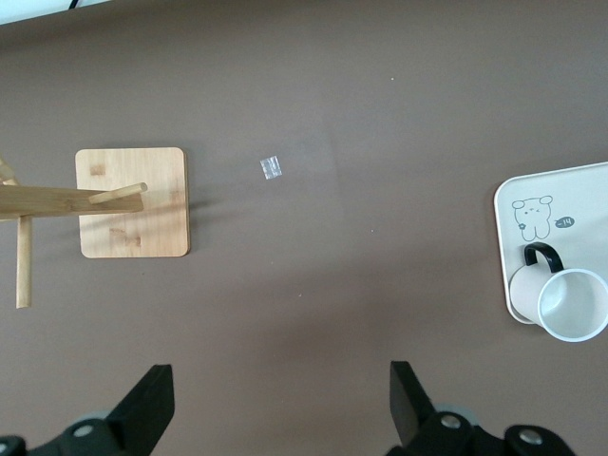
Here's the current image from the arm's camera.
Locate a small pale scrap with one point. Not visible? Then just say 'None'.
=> (272, 166)
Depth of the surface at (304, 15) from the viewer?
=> 518 mm
